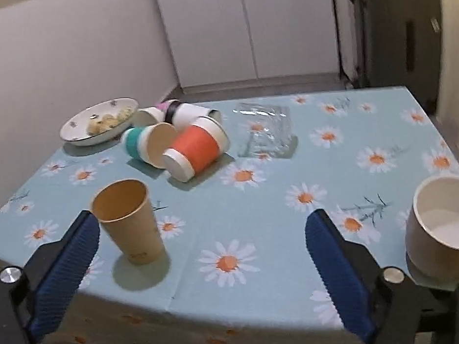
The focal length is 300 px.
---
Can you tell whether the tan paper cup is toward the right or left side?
Left.
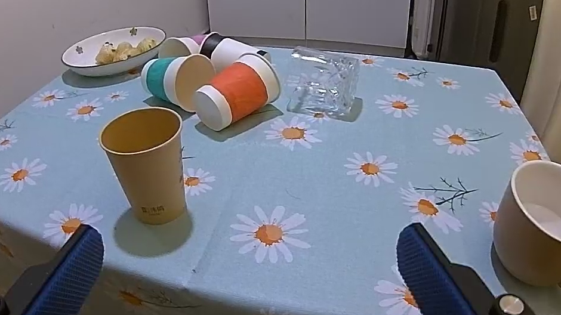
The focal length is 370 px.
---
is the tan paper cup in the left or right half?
Left.
